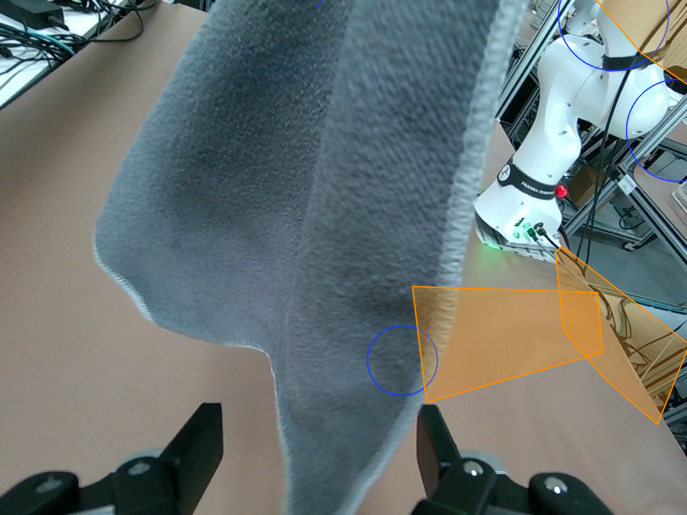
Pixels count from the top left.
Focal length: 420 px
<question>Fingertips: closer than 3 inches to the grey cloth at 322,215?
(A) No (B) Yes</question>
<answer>(A) No</answer>
